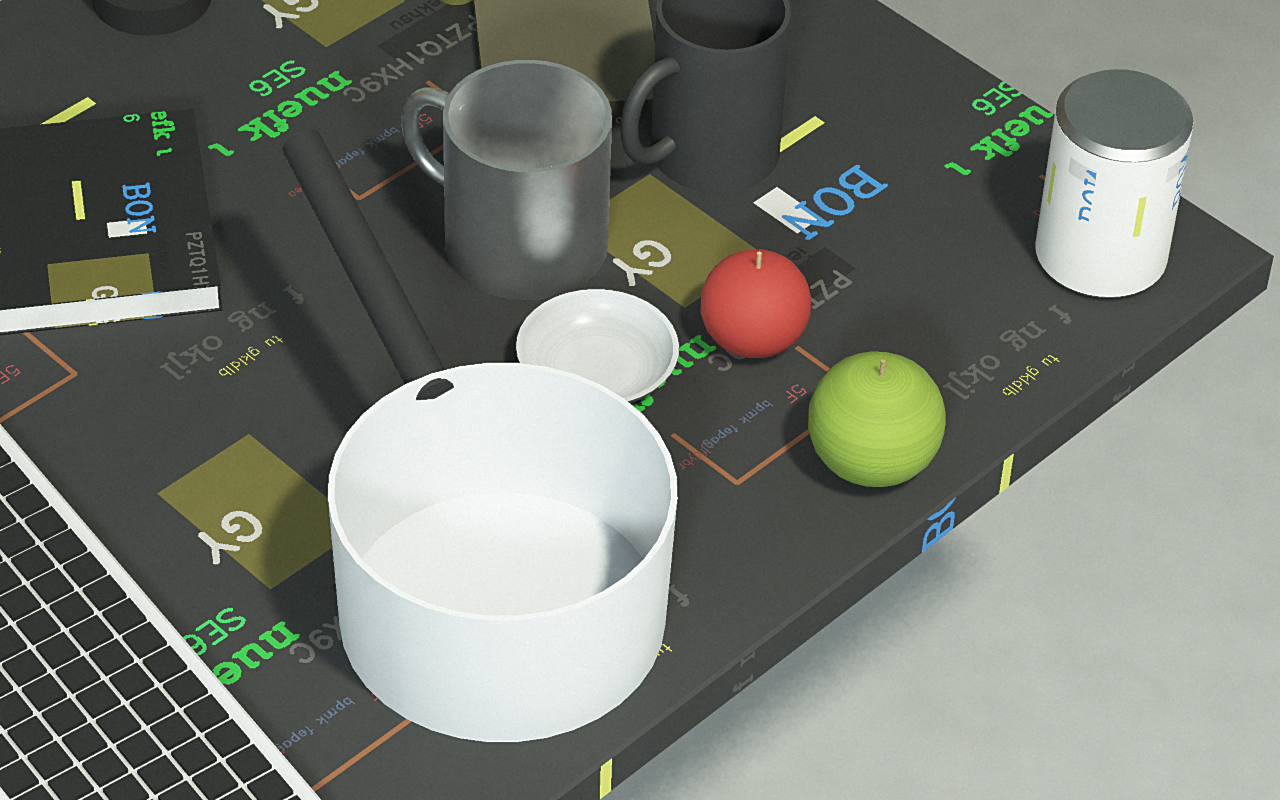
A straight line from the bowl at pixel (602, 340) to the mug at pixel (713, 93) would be 0.15 meters long.
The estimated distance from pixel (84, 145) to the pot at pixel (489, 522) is 0.35 meters.
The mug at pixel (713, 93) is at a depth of 1.97 meters.
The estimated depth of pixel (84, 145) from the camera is 2.01 meters.
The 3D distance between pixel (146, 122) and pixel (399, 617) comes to 0.45 meters.
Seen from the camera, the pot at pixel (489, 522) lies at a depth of 1.84 meters.
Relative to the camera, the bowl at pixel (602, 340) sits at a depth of 1.94 meters.
